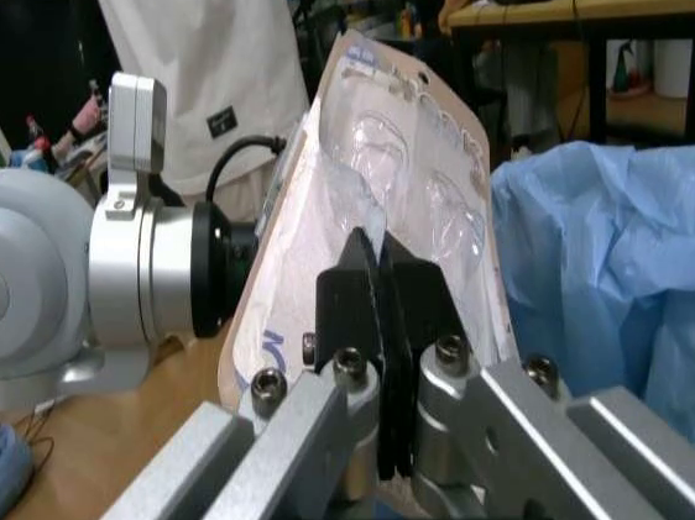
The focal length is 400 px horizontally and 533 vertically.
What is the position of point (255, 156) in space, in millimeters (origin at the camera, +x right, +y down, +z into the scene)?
(-179, -152, 770)

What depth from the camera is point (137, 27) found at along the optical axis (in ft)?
2.177

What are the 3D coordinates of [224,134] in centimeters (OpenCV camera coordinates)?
(-23.0, -17.7, 73.6)

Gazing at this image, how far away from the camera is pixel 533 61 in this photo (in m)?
1.590

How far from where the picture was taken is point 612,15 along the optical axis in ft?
3.367

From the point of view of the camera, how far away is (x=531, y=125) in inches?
66.01

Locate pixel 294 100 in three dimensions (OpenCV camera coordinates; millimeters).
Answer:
(-99, -226, 747)

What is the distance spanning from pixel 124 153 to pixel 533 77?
169.8 cm

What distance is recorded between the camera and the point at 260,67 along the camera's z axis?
0.711 meters

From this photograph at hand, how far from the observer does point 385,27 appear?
3.042 m

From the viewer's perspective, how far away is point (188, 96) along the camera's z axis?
0.704 metres

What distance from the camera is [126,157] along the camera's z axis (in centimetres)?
24.5

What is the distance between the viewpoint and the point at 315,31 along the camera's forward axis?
325.4 cm
